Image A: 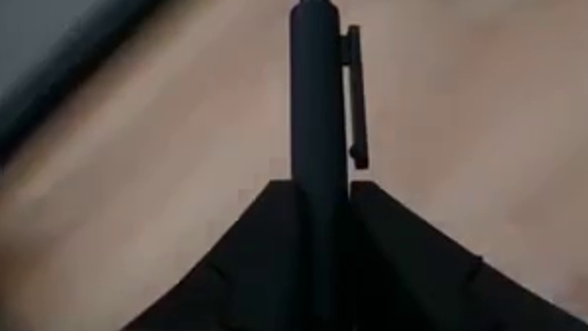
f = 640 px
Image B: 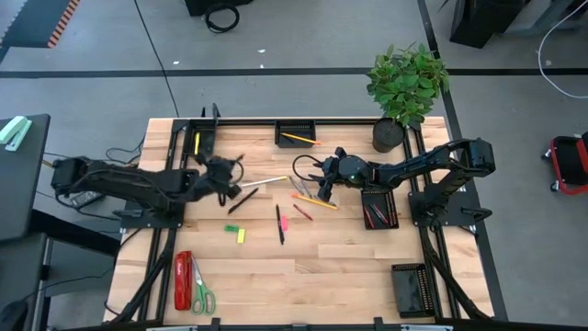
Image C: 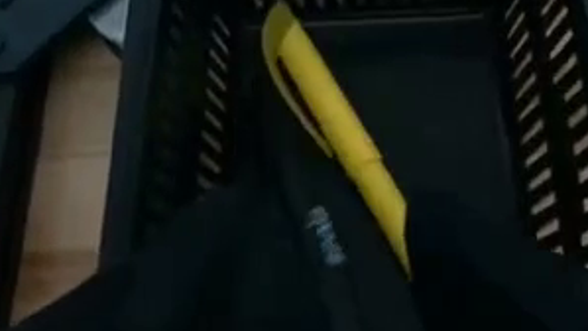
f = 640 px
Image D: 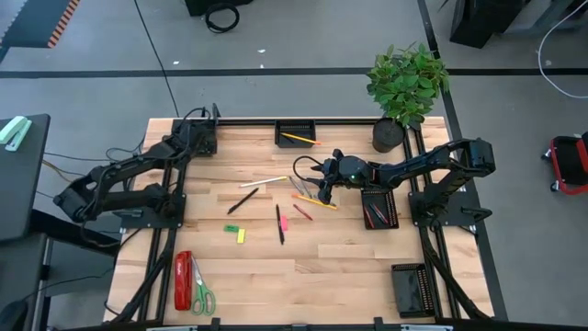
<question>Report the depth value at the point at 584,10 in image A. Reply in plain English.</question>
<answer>It's about 25.0 centimeters away.</answer>
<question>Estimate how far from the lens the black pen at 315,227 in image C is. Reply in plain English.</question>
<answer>18.7 centimeters.</answer>
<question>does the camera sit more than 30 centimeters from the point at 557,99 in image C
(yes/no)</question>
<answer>no</answer>
